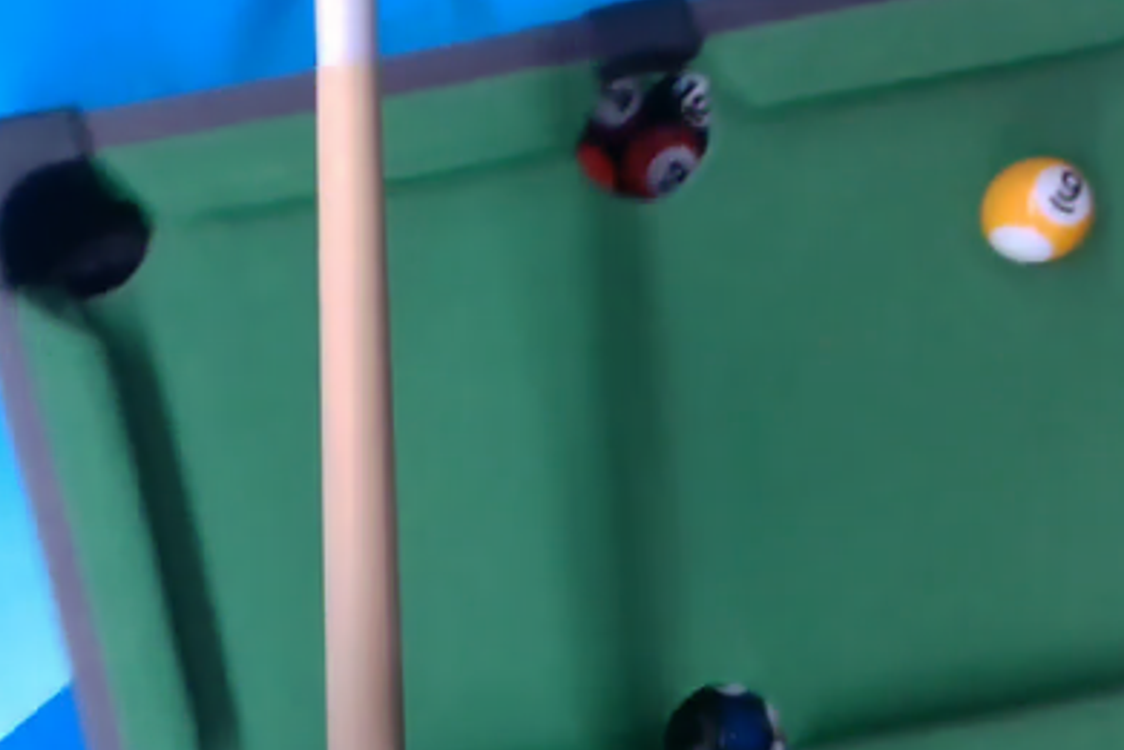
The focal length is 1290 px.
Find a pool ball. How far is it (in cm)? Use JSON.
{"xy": [1036, 202], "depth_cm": 32.1}
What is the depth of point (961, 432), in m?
0.358
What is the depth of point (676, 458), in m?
0.356
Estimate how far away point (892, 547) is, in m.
0.364
